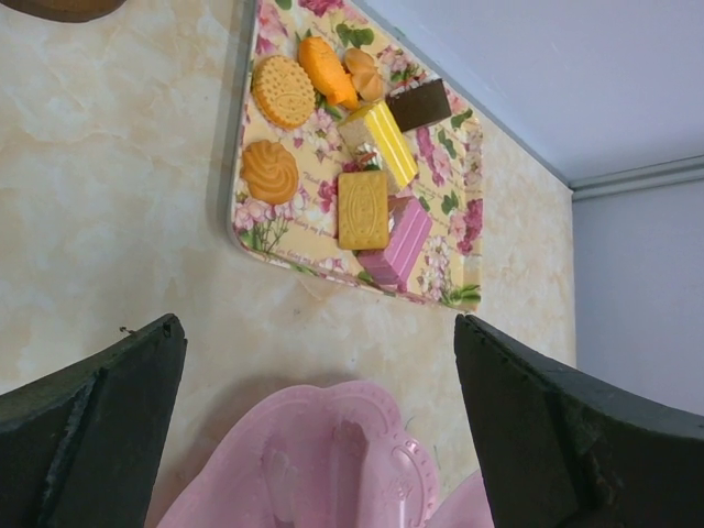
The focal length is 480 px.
> Work out the camera-relative left/right, up/down and forward/back move that takes the yellow cake slice seen at (370,131) to the spot where the swirl cookie seen at (270,165) is. I need it in centimetres.
Left 6.8cm, then down 3.5cm, then back 4.9cm
> Would the swirl cookie be too wide for fingers opened to 8cm? Write 1 for yes and 0 for no.
0
> For grasp planning: is the width of the rectangular biscuit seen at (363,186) more than 8cm? Write 1 for yes and 0 for no.
0
